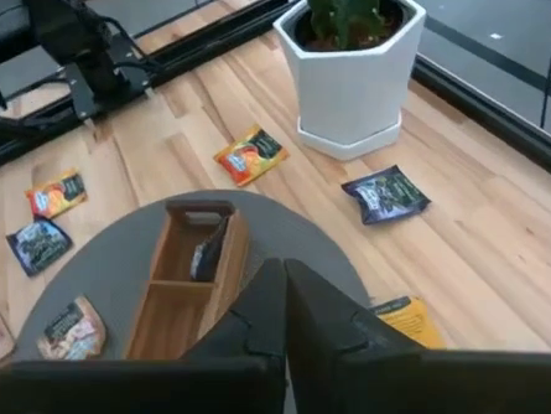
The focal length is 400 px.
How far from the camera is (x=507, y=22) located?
6.251 feet

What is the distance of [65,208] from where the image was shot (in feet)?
1.688

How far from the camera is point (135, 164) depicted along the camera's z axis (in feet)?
1.780

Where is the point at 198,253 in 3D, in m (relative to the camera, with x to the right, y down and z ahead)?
(-0.077, 0.047, 0.398)

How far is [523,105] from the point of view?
1.594m

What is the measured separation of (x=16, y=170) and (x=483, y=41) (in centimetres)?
196.1

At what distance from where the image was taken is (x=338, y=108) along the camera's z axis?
41.6 cm

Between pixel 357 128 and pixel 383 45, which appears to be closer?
pixel 383 45

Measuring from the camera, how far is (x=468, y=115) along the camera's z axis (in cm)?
47.9

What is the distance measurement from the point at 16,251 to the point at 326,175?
39.9 cm

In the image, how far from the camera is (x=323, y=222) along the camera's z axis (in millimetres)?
430

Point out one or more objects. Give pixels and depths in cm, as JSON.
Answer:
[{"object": "yellow packet", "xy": [405, 317], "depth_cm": 34.7}]

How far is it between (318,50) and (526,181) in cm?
24.5

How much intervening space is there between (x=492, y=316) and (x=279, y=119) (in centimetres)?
33.4

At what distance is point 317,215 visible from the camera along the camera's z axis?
43.8cm

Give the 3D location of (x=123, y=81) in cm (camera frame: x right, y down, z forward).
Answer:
(-24.4, -20.1, 62.3)

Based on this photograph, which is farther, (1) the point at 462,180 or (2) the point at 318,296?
(1) the point at 462,180
